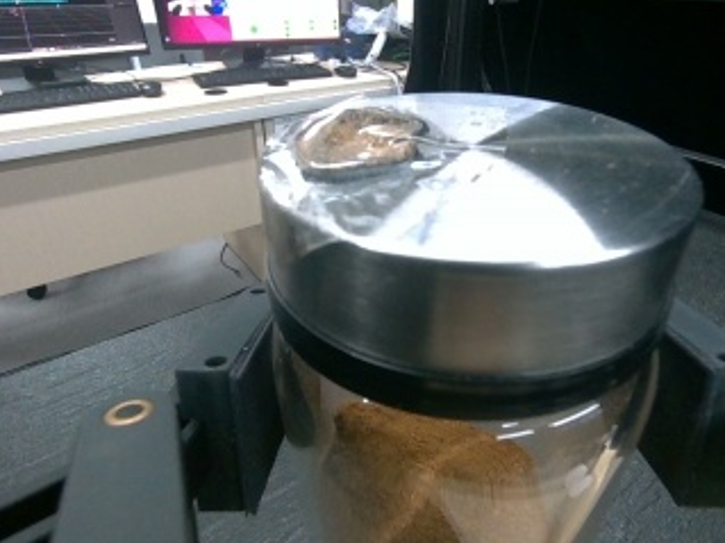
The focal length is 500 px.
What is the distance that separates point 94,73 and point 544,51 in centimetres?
132.8

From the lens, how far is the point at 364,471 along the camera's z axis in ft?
0.225

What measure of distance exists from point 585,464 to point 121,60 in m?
1.847

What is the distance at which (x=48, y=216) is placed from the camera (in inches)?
52.86

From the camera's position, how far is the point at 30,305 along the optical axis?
1854 millimetres

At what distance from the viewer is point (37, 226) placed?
134.1 cm

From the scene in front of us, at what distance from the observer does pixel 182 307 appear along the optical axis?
1810mm

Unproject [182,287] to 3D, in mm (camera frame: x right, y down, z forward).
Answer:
(-666, 60, 1920)

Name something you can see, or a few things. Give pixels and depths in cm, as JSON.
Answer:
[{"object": "jar", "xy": [462, 450], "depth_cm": 6.1}, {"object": "keyboard", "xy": [39, 98], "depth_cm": 139.5}]

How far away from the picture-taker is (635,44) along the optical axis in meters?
1.014

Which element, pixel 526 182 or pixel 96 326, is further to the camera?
pixel 96 326

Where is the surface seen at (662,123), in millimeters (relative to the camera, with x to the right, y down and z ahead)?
(657, -324, 1020)

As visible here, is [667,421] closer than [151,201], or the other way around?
[667,421]

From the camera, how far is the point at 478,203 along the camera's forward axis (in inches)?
2.35

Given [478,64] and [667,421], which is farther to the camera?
[478,64]

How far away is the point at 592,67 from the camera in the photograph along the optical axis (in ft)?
3.646

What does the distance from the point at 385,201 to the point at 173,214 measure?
1.554m

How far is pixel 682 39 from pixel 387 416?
1190mm
